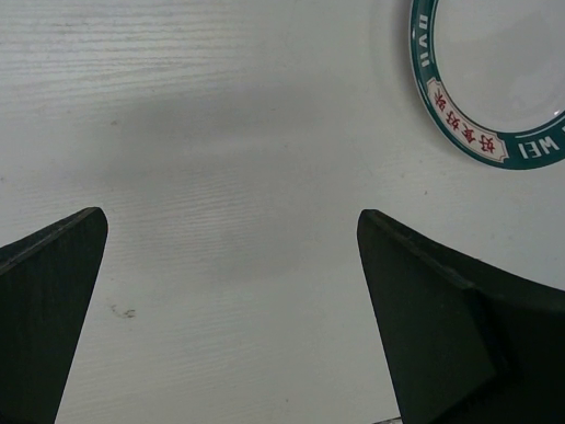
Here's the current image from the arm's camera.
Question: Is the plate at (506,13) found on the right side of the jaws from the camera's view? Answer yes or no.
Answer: Yes.

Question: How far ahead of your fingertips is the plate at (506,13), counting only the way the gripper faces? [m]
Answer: The gripper's remaining advance to be level with the plate at (506,13) is 0.198m.

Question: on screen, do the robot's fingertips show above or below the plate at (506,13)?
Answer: In the image, the robot's fingertips are below the plate at (506,13).

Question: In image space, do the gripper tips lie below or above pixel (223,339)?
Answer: The gripper tips appear above pixel (223,339) in the shot.

